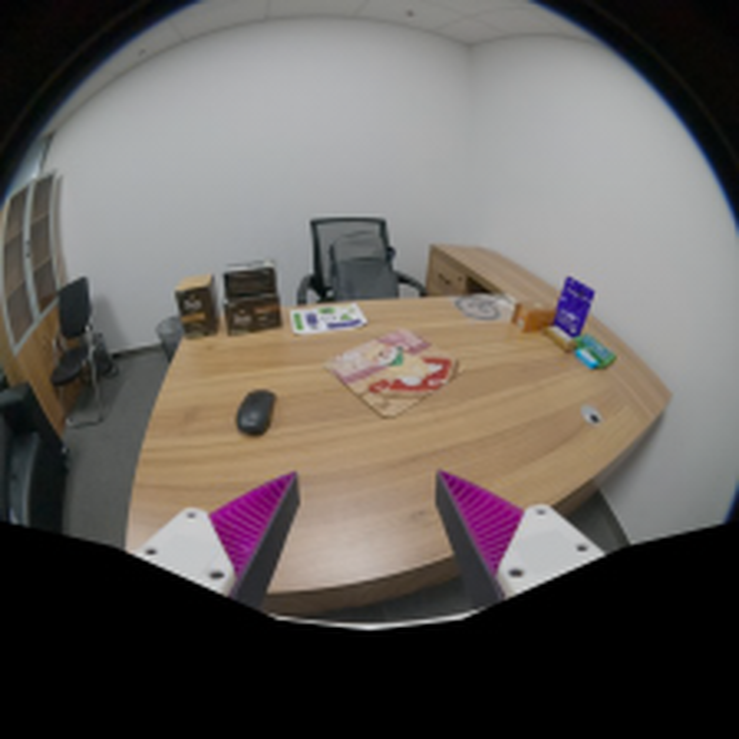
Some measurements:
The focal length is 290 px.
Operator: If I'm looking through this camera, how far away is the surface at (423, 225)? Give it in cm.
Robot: It's 184.2 centimeters away.
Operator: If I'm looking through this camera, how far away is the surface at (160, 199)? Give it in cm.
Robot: It's 119.7 centimeters away.
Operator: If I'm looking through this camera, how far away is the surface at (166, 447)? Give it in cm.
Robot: It's 40.1 centimeters away.
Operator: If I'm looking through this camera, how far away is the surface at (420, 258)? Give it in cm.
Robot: It's 199.2 centimeters away.
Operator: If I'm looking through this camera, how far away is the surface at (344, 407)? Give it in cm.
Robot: It's 52.2 centimeters away.
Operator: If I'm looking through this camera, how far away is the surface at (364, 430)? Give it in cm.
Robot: It's 48.3 centimeters away.
